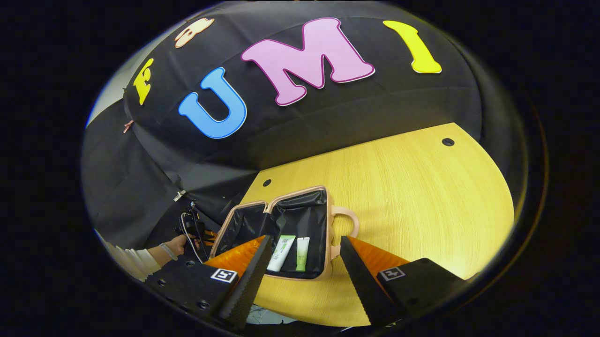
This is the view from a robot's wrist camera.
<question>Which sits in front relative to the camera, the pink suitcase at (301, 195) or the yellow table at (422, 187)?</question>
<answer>the yellow table</answer>
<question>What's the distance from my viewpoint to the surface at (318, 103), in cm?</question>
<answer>46.2 cm</answer>
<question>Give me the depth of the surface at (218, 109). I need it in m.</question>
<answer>0.485 m</answer>
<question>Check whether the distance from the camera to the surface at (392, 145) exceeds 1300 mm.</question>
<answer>nope</answer>
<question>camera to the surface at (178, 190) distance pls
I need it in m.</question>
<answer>0.677 m</answer>
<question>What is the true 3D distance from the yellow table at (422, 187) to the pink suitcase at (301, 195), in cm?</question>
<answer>39.6 cm</answer>
